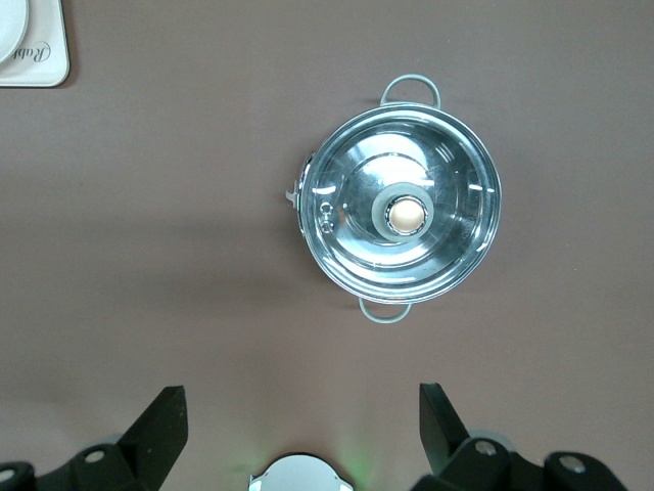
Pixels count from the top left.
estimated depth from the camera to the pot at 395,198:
0.427 m.
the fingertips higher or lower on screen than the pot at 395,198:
Lower.
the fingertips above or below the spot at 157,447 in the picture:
Above.
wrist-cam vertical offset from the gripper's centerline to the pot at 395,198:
Up: 0.080 m.
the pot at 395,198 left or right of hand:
Right.
